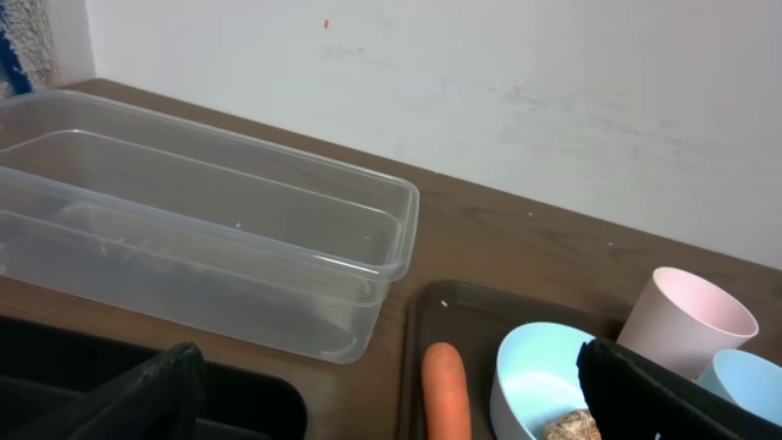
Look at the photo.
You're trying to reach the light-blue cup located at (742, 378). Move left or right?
right
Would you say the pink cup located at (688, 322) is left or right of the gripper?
right
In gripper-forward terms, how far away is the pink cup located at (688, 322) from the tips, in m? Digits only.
0.154
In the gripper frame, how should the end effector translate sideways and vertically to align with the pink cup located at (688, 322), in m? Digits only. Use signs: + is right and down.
(0.215, 0.119)
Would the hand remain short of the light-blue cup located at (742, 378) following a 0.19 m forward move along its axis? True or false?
false
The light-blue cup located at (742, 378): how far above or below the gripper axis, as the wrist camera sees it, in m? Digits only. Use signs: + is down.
0.140
